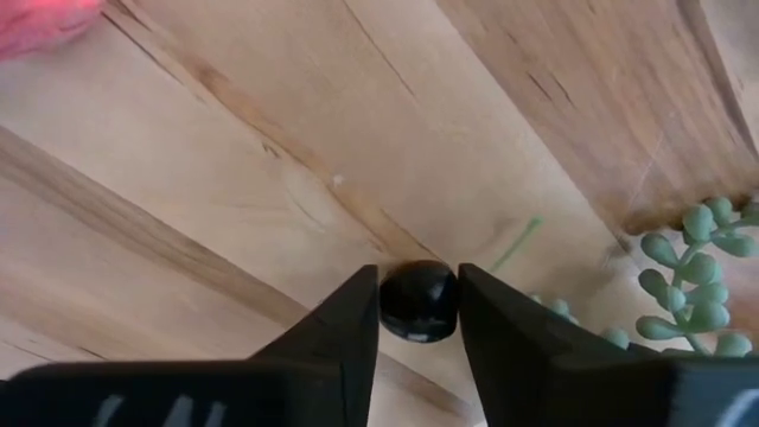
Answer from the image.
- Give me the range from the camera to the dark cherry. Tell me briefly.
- The depth is 11 centimetres.
